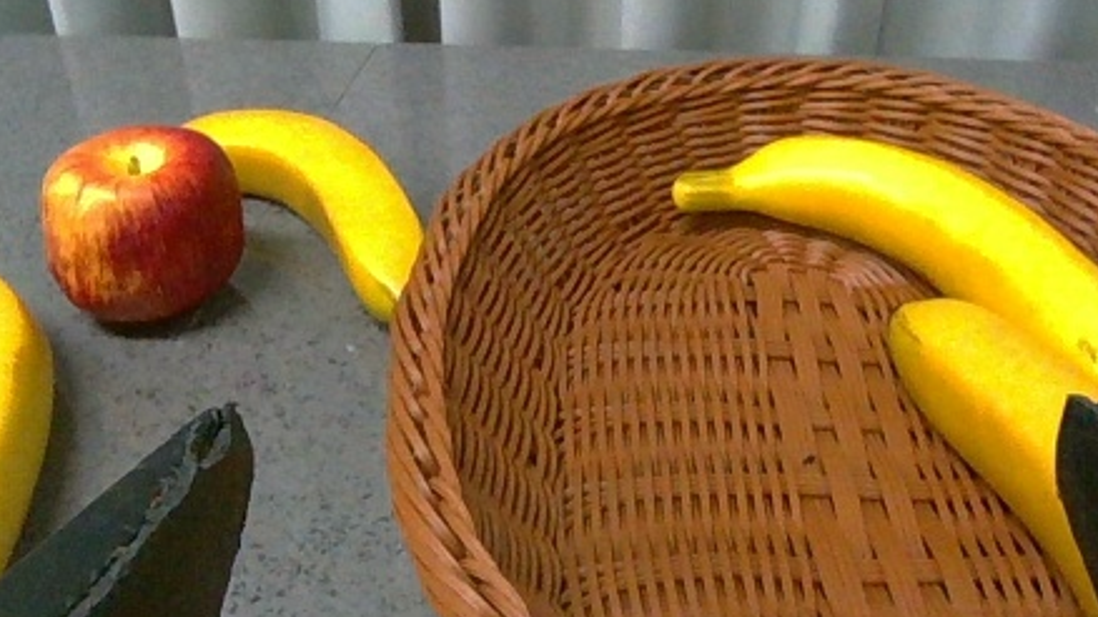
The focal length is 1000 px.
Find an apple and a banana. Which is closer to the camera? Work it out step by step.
Apple: pixel (144, 226), depth ≈ 35.1 cm
Banana: pixel (294, 159), depth ≈ 42.3 cm
Depths: 35.1 < 42.3
Closer to the camera: apple
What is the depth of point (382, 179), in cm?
40.6
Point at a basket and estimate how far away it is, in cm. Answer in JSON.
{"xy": [695, 535], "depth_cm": 27.7}
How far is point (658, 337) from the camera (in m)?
0.354
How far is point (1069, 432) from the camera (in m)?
0.099
